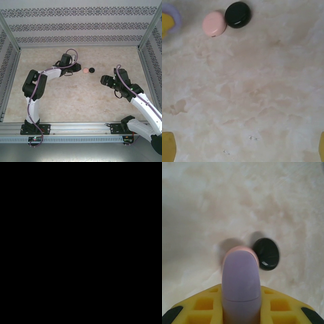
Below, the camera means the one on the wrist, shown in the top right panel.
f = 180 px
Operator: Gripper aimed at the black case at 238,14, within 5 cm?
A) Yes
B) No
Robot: A) Yes
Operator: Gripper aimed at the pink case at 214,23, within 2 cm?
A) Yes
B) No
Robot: B) No
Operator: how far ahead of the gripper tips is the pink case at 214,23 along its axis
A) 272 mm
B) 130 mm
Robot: A) 272 mm
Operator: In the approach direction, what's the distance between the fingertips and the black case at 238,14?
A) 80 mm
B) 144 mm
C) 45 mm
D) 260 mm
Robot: D) 260 mm
